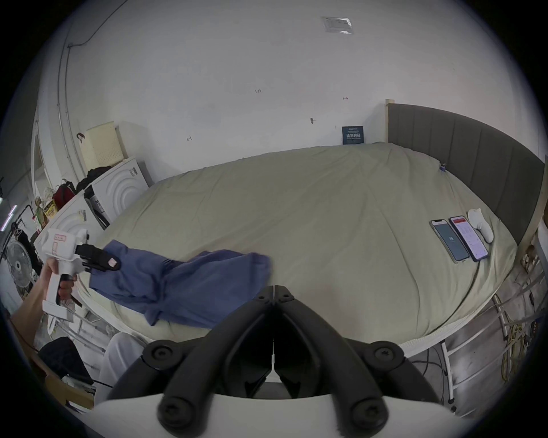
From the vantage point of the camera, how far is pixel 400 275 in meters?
0.234

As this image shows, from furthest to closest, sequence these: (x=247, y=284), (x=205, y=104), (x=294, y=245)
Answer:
1. (x=205, y=104)
2. (x=294, y=245)
3. (x=247, y=284)

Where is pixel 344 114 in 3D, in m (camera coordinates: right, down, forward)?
(0.513, -0.765, 0.948)

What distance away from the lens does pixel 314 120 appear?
39.54 inches

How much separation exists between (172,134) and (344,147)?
1352mm

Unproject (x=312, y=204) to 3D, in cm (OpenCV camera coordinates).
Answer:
(11.0, -4.3, 46.2)

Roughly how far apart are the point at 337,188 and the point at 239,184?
405 mm

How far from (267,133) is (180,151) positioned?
0.769m

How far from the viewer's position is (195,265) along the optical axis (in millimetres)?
312

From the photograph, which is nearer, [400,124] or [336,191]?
[336,191]

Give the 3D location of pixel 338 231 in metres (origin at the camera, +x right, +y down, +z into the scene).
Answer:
(0.150, 0.029, 0.360)

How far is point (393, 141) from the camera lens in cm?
84.4

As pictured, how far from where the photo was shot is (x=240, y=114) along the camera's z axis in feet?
3.294

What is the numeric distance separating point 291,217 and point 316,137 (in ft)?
3.036

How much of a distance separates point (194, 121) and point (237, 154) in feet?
1.510

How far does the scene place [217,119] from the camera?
1025 mm

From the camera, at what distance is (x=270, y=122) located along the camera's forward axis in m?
1.036

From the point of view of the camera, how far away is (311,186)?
55.0cm

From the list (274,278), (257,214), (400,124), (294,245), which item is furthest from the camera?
(400,124)

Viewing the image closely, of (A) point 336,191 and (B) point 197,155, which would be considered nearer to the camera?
(A) point 336,191

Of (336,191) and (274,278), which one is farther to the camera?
(336,191)

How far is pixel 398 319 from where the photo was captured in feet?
0.578

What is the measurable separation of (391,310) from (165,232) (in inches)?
26.36
